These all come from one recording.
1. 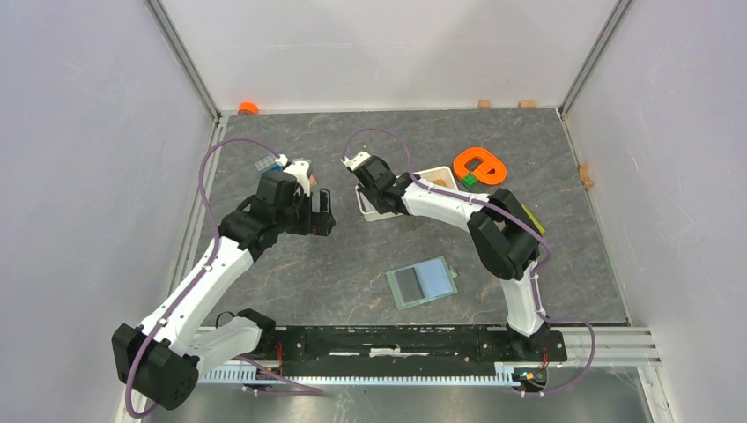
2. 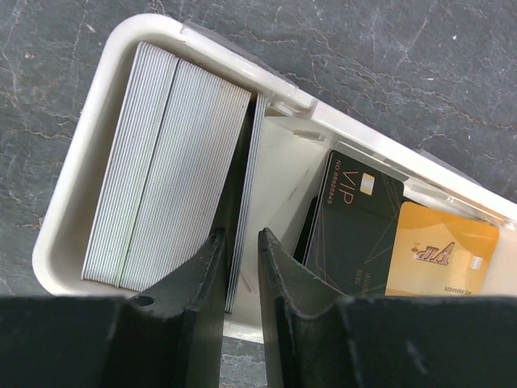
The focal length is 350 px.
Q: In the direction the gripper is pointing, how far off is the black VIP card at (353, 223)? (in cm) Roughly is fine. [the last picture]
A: 3 centimetres.
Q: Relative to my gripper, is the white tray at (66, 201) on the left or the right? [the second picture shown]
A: Left.
